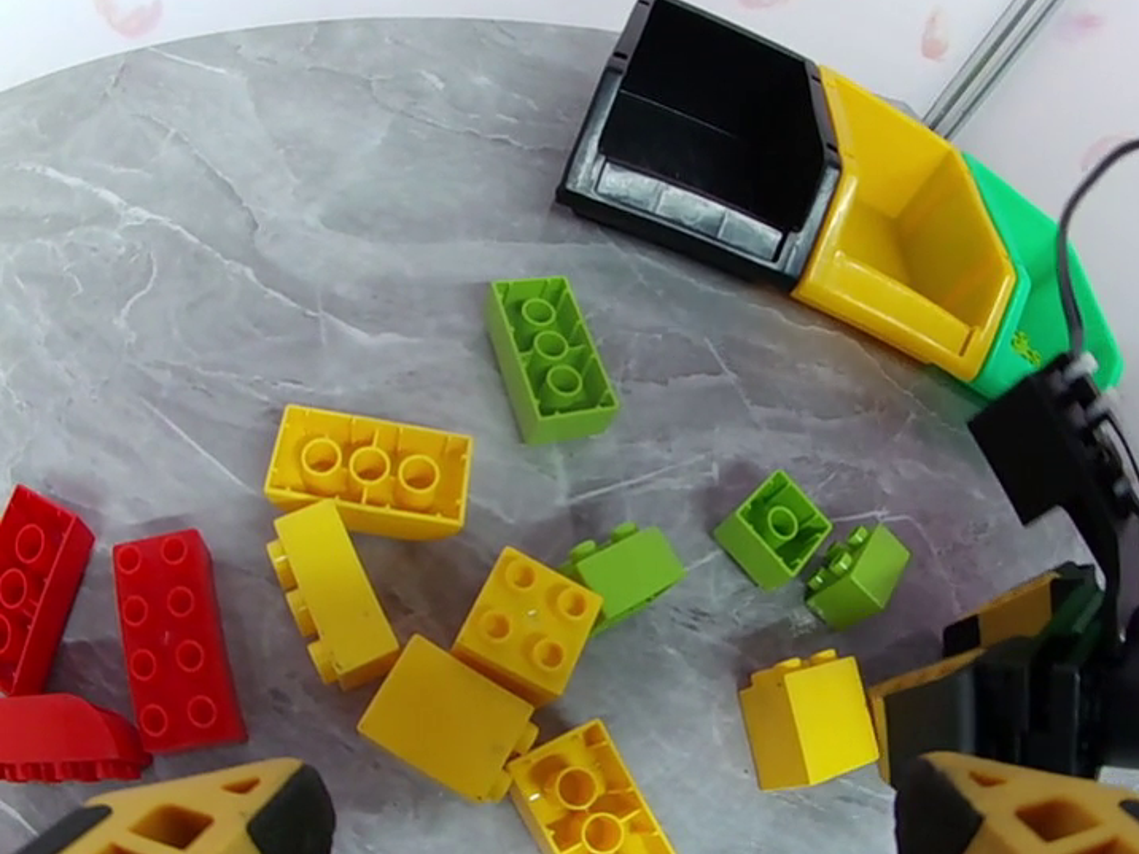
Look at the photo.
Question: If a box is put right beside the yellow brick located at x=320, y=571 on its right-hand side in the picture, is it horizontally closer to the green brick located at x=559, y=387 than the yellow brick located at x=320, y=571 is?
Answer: Yes

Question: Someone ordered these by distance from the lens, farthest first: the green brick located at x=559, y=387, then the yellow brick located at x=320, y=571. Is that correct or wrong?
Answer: Correct

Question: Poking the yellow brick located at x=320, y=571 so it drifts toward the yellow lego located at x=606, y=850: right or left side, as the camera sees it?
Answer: Left

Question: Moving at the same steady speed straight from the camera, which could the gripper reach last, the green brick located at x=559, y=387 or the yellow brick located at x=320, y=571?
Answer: The green brick

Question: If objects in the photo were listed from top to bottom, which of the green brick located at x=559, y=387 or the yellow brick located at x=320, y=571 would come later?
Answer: The yellow brick

